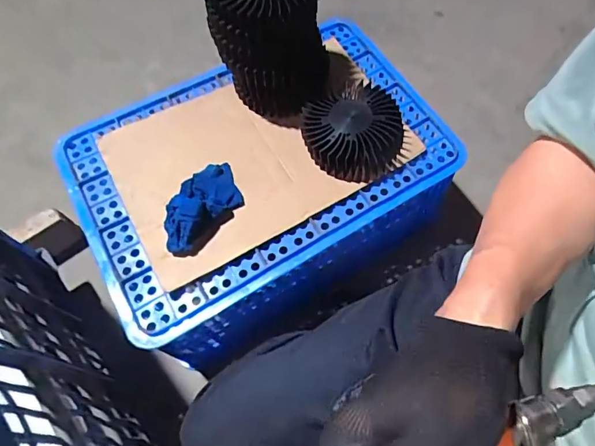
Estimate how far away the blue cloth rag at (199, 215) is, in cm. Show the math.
Edges: (233, 178), (166, 246)
True span ≈ 14.4 cm
Span in the image = √((233 - 166)² + (246 - 178)²) = 95 px
Focal length ≈ 440 px
Depth = focal length × true span / span in the image = 440 × 14.4 / 95 = 66.7 cm
